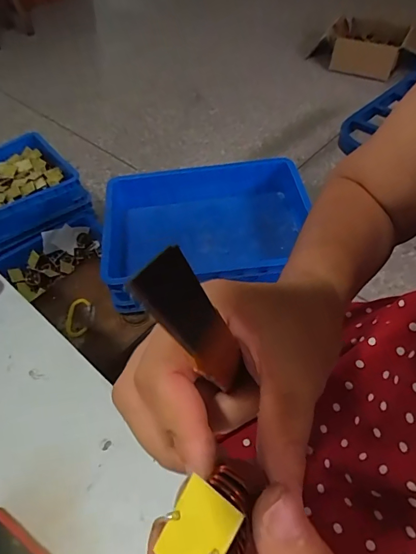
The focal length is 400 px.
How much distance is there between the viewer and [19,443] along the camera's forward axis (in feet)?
0.96

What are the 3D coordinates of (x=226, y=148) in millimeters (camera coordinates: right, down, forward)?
(74, -524, 1645)

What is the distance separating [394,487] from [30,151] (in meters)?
1.29

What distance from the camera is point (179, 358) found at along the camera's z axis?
14.7cm

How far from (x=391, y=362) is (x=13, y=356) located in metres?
0.33

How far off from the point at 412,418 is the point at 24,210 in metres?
1.04

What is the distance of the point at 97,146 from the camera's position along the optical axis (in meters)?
1.66

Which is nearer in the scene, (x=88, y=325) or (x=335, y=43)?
(x=88, y=325)

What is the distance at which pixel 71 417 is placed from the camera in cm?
30.3

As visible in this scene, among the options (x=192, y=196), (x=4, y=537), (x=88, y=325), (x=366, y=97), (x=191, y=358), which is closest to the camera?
(x=191, y=358)

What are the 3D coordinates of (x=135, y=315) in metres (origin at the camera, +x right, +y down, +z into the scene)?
(-0.140, 0.075, 0.778)

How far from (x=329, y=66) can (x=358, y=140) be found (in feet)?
2.32

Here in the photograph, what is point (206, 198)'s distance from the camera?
3.053 ft

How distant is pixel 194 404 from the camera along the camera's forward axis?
0.14 m

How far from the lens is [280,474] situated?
0.14 metres

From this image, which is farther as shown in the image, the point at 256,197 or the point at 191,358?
the point at 256,197

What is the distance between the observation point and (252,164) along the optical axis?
0.91m

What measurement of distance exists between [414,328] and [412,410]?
0.07m

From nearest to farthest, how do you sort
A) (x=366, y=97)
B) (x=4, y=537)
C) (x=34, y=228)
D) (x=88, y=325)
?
(x=4, y=537) → (x=88, y=325) → (x=34, y=228) → (x=366, y=97)

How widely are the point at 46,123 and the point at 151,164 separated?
52.4 centimetres

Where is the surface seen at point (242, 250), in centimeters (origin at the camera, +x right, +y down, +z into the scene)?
(7.4, -5.6, 85.7)

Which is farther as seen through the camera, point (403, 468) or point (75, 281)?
point (75, 281)

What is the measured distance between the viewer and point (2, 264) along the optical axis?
3.647 feet
